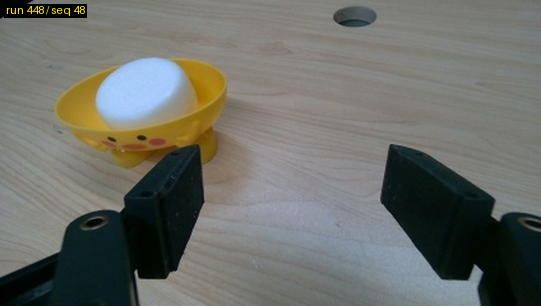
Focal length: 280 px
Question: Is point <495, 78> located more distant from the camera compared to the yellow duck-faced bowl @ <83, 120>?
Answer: yes

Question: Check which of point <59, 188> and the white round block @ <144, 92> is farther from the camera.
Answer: point <59, 188>

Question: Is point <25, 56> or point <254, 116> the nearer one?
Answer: point <254, 116>

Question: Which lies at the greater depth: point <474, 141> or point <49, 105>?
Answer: point <49, 105>

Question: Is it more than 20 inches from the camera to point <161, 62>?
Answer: no

